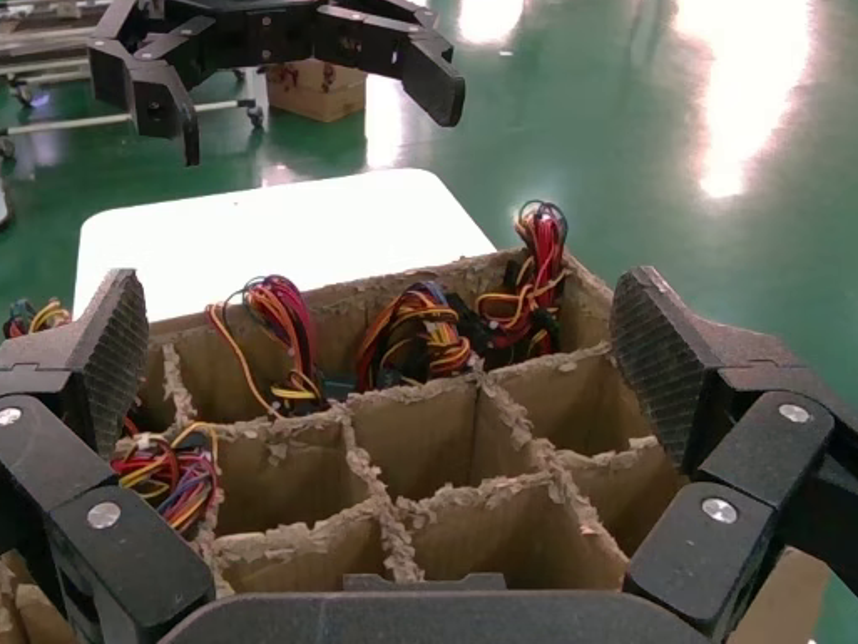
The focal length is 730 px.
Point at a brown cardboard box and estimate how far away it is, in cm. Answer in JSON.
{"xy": [315, 91], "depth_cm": 290.4}
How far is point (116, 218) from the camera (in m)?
1.10
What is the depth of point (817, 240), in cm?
222.1
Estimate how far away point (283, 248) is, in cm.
102.4
